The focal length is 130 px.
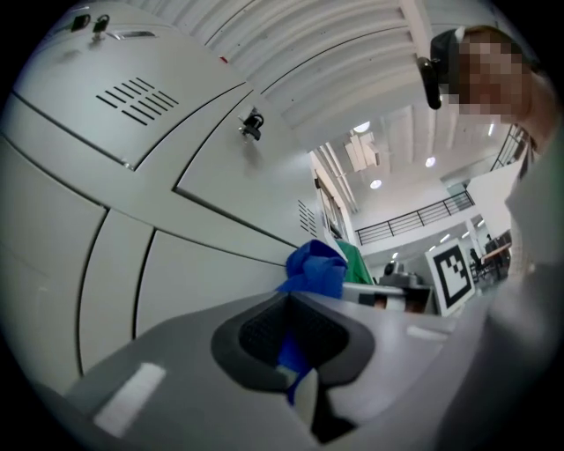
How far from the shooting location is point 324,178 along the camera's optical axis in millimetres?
4261

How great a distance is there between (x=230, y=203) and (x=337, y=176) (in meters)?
5.074

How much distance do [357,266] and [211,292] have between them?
1.022m

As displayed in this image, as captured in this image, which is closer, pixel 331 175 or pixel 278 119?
pixel 278 119

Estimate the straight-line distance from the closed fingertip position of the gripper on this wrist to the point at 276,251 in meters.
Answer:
0.049

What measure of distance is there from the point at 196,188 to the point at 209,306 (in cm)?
8.8

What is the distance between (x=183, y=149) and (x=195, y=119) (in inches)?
2.00

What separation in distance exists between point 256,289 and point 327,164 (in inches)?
186.49

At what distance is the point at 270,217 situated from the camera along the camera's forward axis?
0.531ft

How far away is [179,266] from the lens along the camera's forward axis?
0.068m

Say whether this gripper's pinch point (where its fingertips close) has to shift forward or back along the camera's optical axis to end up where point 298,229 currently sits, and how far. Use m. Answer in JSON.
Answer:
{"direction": "forward", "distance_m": 0.099}

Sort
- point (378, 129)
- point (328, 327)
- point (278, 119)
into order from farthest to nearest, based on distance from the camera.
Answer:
point (378, 129), point (278, 119), point (328, 327)

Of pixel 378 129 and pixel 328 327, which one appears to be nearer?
pixel 328 327

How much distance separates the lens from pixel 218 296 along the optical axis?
0.083 meters

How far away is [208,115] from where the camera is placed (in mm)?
120

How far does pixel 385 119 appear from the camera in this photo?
9.349 ft

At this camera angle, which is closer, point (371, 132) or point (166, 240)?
point (166, 240)

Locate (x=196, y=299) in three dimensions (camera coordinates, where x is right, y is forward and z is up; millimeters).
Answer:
(-56, 70, -47)

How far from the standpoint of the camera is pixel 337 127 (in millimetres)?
1066

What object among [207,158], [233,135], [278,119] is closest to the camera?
[207,158]

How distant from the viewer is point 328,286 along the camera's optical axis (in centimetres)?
10.1

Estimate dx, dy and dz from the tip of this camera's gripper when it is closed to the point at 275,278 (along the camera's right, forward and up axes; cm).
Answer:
(-1.7, 2.5, -0.3)

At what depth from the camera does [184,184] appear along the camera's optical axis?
0.278 feet

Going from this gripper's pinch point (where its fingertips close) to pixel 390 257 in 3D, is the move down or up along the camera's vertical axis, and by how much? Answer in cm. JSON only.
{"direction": "down", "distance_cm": 141.5}

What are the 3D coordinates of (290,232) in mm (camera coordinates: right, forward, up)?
(9, 188, -9)

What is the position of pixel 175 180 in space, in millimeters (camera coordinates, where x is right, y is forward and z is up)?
(-80, 80, 34)

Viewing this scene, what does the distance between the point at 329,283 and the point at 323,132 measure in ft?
4.804
